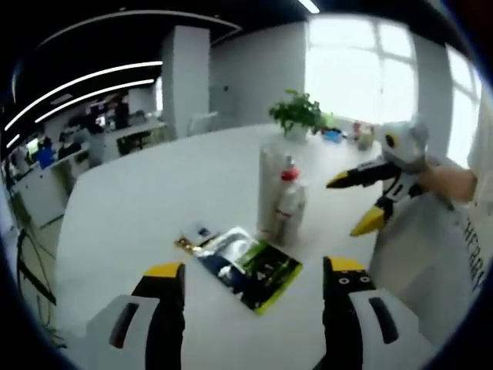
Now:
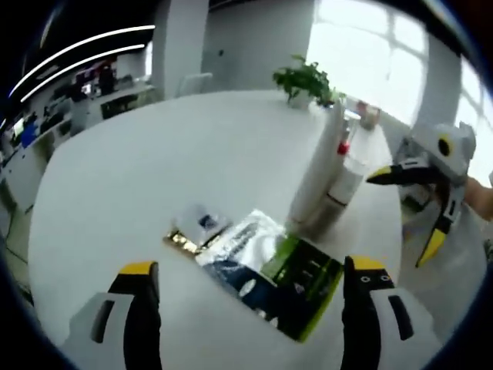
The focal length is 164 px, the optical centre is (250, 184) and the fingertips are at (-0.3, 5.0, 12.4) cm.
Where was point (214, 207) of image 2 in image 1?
[210, 223]
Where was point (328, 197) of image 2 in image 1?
[278, 211]
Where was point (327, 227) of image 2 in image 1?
[284, 234]
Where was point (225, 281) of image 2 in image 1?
[210, 267]
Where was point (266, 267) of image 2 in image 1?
[239, 260]
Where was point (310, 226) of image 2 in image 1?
[276, 234]
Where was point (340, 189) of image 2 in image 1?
[284, 204]
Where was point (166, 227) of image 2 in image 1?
[176, 234]
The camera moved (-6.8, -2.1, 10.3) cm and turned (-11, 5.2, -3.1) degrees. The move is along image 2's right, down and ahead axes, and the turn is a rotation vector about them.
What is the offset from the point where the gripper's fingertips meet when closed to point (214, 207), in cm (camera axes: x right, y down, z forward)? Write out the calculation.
In image 1: (210, 223)
Lens distortion: too large to triangulate
Estimated depth ~ 24.5 cm
Right of the camera = (x - centre x) * depth / focal length = (214 - 250) * 24.5 / 164 = -5.4 cm
Down from the camera = (y - centre y) * depth / focal length = (207 - 184) * 24.5 / 164 = 3.4 cm
Offset = (right, down, depth) - fingertips = (-5.4, 3.4, 24.5) - (-0.3, 5.0, 12.4) = (-5.1, -1.6, 12.1) cm
Between the fingers? no
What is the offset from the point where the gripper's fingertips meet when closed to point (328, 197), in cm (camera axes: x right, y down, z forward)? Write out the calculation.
In image 1: (278, 211)
Lens distortion: too large to triangulate
Estimated depth ~ 16.8 cm
Right of the camera ~ 8.7 cm
Down from the camera ~ 1.5 cm
Offset = (right, down, depth) - fingertips = (8.7, 1.5, 16.8) - (-0.3, 5.0, 12.4) = (9.0, -3.5, 4.4) cm
Between the fingers? no
